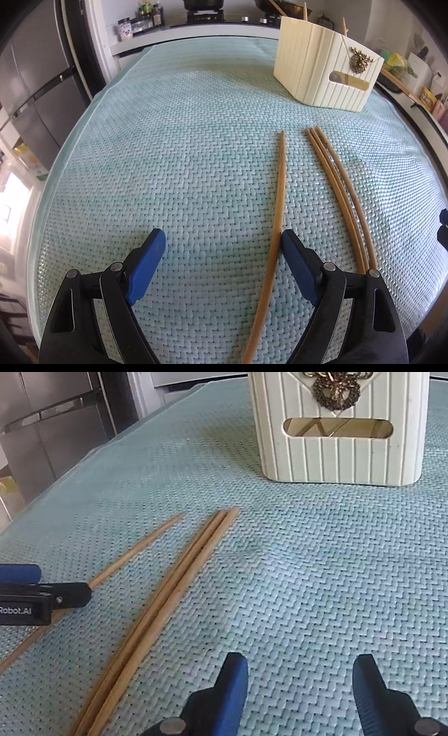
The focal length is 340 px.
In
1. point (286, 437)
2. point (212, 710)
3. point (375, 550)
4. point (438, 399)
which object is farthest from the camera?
point (438, 399)

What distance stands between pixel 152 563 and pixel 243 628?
110mm

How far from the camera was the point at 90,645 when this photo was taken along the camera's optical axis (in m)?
0.224

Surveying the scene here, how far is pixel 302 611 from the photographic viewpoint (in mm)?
207

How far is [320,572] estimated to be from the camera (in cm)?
22.8

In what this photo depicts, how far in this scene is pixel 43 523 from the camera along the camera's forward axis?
1.330 ft

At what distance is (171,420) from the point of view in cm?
61.0

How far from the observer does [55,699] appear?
19.4cm

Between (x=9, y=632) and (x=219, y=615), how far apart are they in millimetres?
202

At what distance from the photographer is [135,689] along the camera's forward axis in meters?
0.186

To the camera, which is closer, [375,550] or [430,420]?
[375,550]

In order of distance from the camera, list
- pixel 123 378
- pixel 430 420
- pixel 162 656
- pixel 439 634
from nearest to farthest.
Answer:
pixel 439 634
pixel 162 656
pixel 430 420
pixel 123 378

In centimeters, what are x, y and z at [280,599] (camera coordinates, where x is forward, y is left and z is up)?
(21.6, -3.6, -2.9)

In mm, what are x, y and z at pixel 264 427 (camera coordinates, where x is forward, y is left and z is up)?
(304, -34, 118)

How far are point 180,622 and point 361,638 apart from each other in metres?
0.116

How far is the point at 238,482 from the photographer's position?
1.169 ft

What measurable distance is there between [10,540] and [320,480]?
400mm

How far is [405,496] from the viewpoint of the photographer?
26.7cm

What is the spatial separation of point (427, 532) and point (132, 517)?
0.922 feet

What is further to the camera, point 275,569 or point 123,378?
point 123,378

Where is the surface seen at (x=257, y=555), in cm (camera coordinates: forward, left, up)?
(25.1, -2.5, -0.1)

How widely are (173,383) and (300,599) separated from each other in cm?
88.8

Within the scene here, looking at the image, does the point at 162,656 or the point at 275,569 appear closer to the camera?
the point at 162,656
